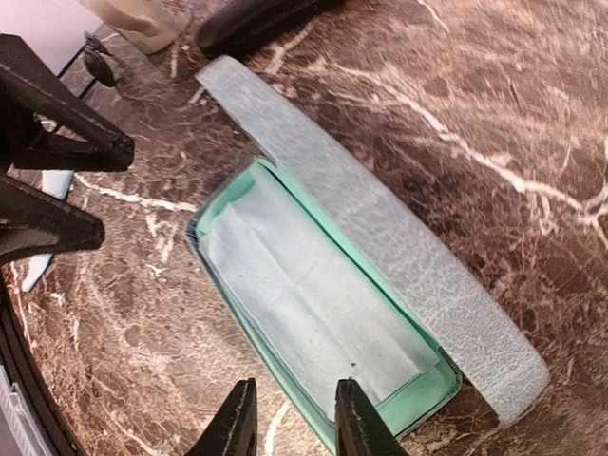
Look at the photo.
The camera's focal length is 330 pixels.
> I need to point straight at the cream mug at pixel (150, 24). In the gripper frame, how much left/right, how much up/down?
left: 14.7 centimeters, up: 16.0 centimeters
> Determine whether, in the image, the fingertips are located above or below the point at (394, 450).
above
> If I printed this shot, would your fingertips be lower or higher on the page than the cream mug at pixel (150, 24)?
lower
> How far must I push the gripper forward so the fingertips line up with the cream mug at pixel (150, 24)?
26.2 centimeters
